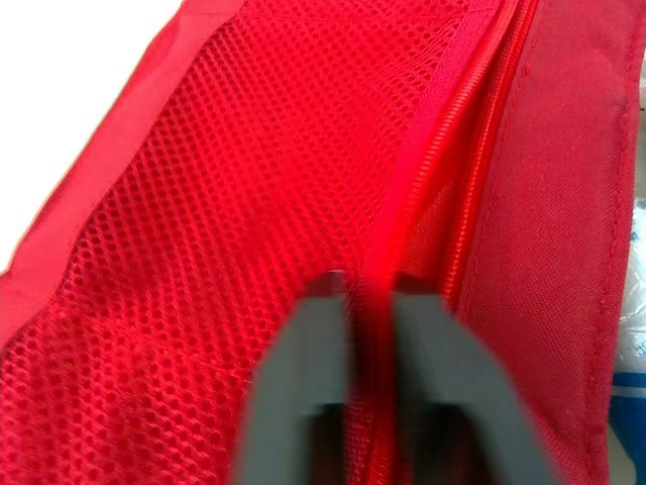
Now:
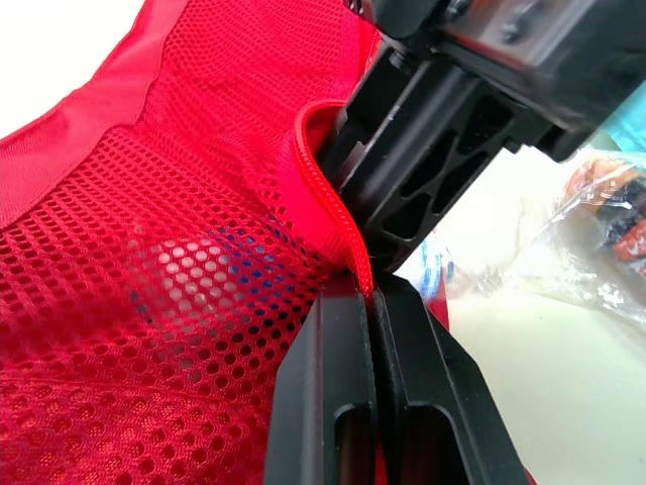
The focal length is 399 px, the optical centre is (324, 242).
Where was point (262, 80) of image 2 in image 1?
out of view
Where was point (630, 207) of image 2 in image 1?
out of view
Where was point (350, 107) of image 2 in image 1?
moved
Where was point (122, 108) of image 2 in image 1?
out of view
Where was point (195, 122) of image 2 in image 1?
out of view
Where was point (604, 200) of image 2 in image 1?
out of view
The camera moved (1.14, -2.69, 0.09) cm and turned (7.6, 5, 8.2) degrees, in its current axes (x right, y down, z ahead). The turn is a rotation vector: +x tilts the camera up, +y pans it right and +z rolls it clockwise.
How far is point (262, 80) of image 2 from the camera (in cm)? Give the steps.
Match in image 1: out of view, so can't triangulate
Depth ≈ 16.8 cm
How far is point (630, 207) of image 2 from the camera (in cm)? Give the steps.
Match in image 1: out of view, so can't triangulate
Depth ≈ 15.6 cm
